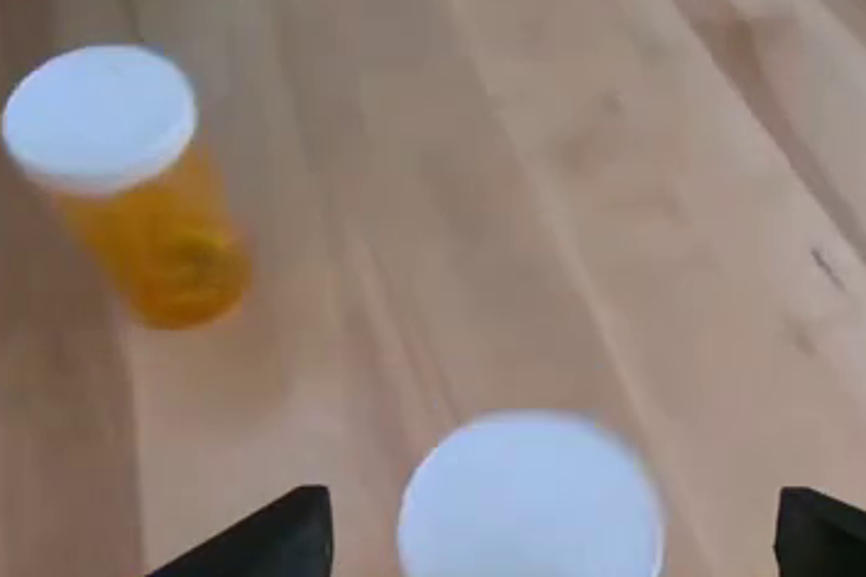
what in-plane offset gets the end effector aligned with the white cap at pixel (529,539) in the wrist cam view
Left: 0.004 m and down: 0.015 m

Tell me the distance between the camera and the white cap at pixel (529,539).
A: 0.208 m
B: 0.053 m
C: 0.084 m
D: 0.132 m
D: 0.132 m

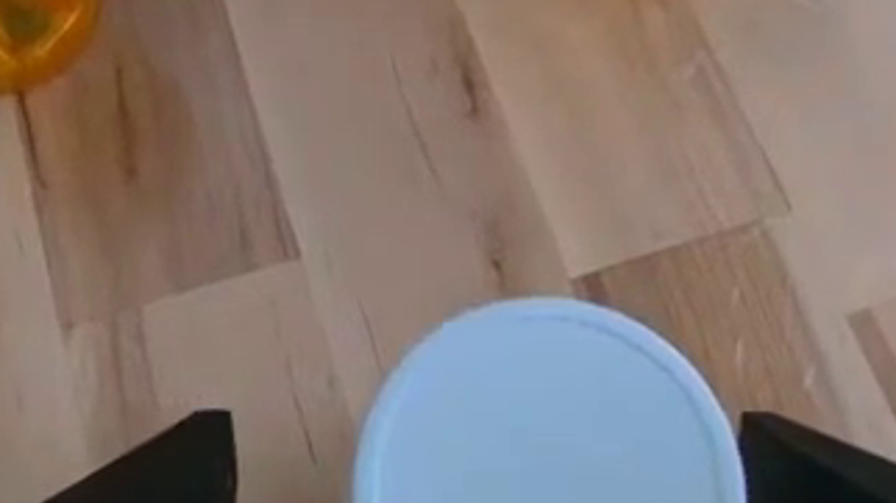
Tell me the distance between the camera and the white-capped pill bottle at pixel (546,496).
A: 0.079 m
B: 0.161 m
A: 0.079 m

